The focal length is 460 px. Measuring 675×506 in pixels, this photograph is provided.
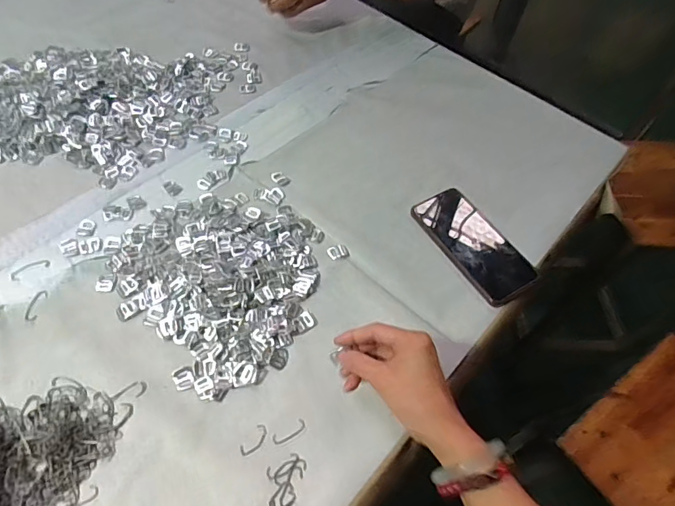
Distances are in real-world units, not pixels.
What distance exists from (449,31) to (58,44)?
0.769 m

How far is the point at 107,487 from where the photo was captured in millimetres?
414

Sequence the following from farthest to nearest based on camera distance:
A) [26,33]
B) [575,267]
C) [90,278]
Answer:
[575,267]
[26,33]
[90,278]

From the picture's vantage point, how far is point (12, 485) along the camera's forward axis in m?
0.404

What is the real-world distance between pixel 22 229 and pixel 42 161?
4.34 inches

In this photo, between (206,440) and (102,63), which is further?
(102,63)

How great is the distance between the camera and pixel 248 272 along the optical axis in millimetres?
522

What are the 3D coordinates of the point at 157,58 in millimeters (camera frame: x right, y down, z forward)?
(-294, -317, 755)

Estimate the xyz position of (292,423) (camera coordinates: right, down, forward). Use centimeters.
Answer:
(-4.4, 16.8, 45.7)

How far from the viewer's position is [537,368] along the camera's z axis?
1274 millimetres

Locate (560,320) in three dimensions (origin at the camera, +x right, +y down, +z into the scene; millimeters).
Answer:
(605, 184, 1255)

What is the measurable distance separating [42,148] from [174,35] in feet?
1.042

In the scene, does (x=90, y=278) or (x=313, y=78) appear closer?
(x=90, y=278)

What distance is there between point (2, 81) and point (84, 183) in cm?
24.7

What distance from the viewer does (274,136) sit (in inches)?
26.63

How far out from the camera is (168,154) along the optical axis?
64.3 cm

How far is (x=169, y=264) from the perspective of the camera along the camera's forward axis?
0.538m

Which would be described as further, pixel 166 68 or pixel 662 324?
pixel 662 324

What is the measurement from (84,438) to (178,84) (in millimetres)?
517

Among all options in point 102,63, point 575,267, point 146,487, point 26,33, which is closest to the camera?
point 146,487

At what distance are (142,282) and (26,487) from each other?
0.709ft

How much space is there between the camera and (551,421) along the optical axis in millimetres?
1233

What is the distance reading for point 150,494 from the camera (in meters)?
0.413
